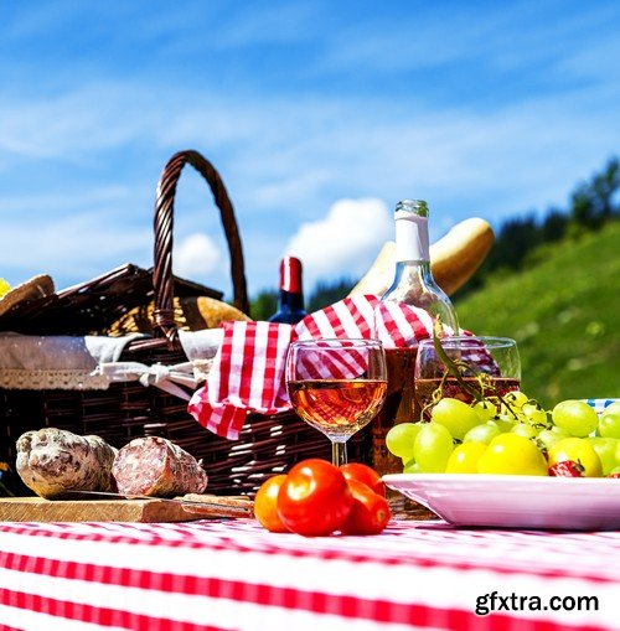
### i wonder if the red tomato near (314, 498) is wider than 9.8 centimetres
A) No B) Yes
A

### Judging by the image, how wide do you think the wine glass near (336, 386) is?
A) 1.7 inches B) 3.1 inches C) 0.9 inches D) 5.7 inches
B

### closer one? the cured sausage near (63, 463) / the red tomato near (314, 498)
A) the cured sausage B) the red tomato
B

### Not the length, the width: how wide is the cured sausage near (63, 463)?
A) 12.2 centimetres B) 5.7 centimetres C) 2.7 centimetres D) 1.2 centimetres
B

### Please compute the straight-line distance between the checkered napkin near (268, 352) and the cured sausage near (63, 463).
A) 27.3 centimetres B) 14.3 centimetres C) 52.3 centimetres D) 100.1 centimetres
A

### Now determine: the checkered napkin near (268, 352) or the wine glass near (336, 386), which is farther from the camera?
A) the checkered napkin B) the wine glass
A

